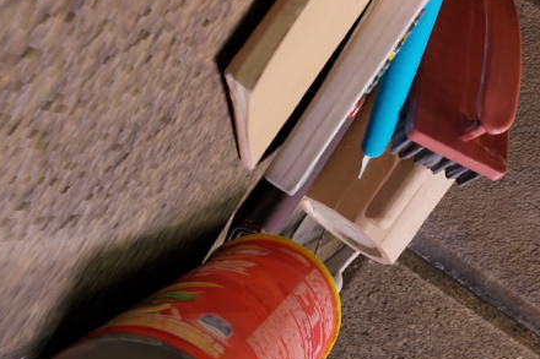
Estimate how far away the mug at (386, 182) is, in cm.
72.0
